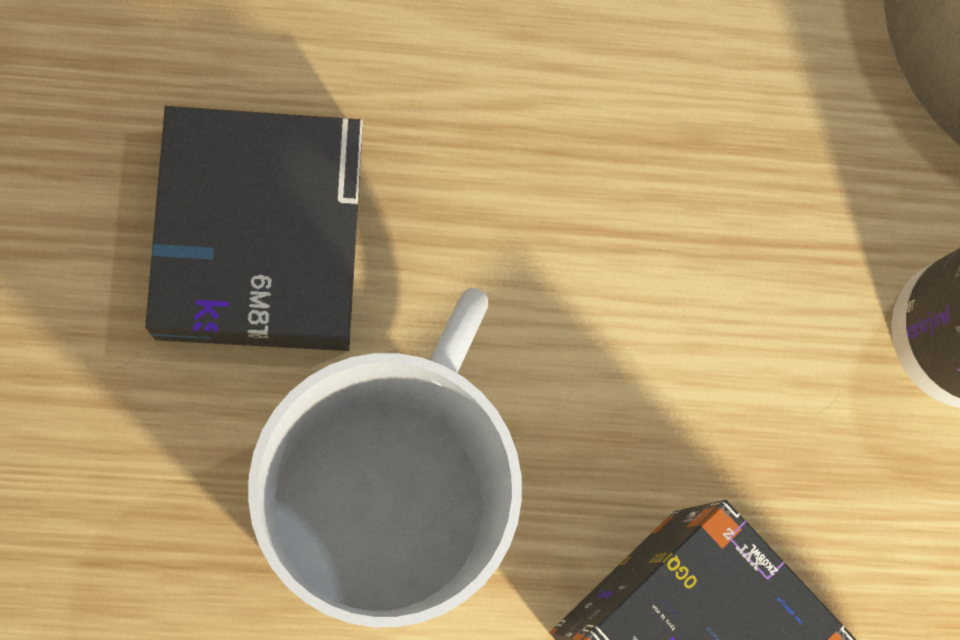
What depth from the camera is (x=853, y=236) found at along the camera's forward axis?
568 millimetres

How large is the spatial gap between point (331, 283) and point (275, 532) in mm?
92

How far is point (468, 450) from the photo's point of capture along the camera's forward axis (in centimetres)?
52.5

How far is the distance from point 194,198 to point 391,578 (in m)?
0.158

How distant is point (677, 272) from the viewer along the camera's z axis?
55.8 centimetres

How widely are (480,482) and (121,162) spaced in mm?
186

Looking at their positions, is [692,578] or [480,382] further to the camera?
[480,382]

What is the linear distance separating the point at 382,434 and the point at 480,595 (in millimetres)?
71

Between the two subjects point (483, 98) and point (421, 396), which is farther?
point (483, 98)

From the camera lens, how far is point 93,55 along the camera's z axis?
21.76 inches

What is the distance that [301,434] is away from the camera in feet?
1.694

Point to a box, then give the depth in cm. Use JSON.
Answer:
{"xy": [255, 229], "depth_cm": 51.6}

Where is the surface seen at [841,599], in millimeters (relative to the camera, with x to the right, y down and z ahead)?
(139, 107, 540)

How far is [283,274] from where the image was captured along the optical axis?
20.25 inches

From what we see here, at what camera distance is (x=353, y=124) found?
52.7cm

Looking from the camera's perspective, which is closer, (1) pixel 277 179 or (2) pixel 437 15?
(1) pixel 277 179

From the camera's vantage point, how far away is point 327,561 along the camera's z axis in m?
0.521

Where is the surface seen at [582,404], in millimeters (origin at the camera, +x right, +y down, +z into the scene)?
(40, 33, 545)
